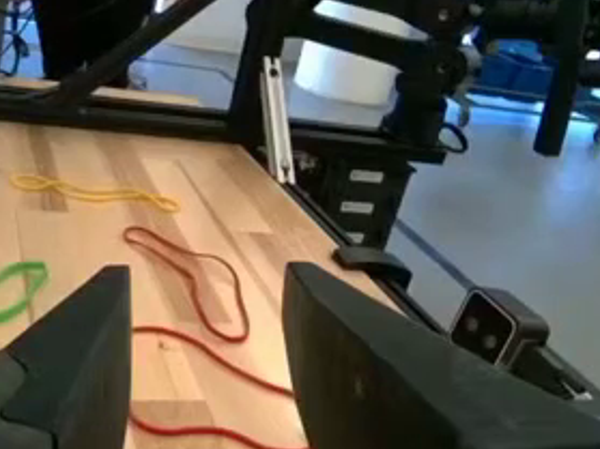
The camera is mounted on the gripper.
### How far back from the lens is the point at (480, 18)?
The distance from the camera to the point at (480, 18) is 88.3 centimeters.

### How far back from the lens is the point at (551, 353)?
The distance from the camera to the point at (551, 353) is 45.6 centimeters.

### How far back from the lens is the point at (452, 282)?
The distance from the camera to the point at (452, 282) is 283.9 centimeters.

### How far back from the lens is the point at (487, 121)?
The distance from the camera to the point at (487, 121) is 541.9 centimeters.

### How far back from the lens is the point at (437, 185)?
The distance from the camera to the point at (437, 185) is 380.7 centimeters.

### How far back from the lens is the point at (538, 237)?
The distance from the camera to the point at (538, 237) is 346.7 centimeters.

